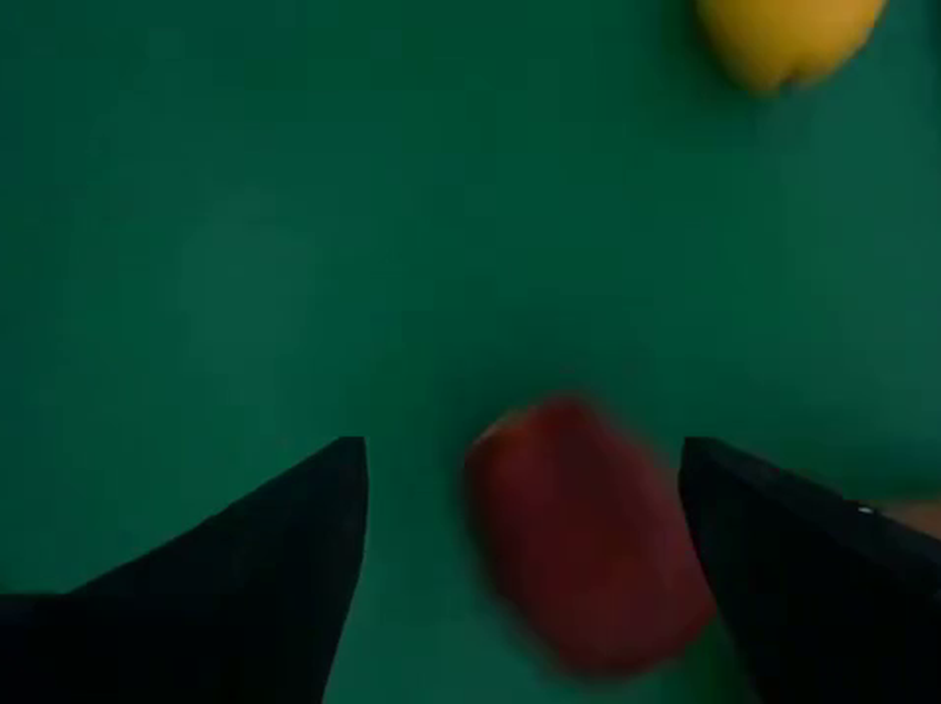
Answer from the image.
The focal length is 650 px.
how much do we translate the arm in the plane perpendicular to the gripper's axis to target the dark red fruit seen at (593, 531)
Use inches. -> right 0.9 inches, then down 1.9 inches
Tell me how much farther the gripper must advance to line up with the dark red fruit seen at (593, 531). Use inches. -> 1.9 inches
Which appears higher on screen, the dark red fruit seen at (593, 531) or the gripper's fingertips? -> the gripper's fingertips
